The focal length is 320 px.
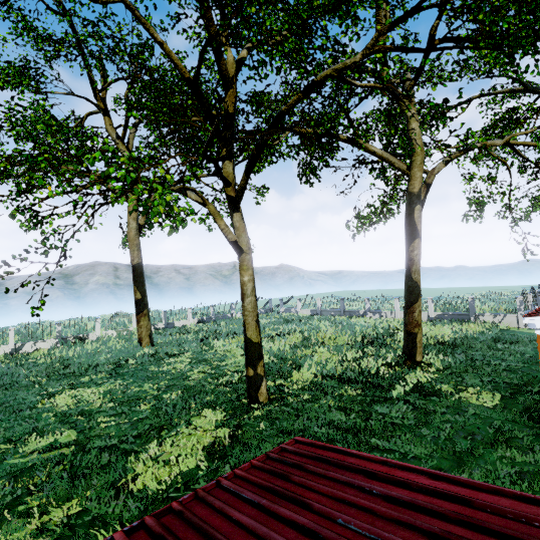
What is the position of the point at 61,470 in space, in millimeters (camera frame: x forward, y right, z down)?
(8557, -5437, 5211)

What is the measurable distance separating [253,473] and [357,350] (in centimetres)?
1819

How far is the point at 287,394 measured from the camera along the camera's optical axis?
517 inches

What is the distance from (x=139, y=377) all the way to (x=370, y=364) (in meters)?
12.1

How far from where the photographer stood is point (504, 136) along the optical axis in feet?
103

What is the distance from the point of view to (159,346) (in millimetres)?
23489

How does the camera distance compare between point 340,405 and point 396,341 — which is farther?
point 396,341

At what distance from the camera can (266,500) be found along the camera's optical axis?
2050 mm

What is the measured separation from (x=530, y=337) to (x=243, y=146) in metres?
20.4

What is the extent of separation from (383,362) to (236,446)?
32.1 ft

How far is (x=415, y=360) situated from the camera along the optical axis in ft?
51.9

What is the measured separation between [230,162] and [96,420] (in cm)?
1124

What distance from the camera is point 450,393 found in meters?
12.1

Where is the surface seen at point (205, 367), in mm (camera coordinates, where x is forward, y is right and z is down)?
(18425, -3678, 5526)

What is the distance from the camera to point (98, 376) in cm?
1793

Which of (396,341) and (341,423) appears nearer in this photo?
(341,423)

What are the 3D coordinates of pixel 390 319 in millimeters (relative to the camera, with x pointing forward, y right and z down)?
(30356, 11363, 4622)

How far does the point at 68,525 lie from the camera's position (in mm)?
6656

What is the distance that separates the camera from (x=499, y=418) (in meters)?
9.94

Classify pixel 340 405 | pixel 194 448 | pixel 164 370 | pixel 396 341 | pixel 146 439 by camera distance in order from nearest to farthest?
pixel 194 448, pixel 146 439, pixel 340 405, pixel 164 370, pixel 396 341

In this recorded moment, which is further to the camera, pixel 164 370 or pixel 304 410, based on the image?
pixel 164 370

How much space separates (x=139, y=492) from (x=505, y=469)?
322 inches

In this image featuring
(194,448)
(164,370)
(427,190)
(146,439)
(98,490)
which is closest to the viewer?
(98,490)
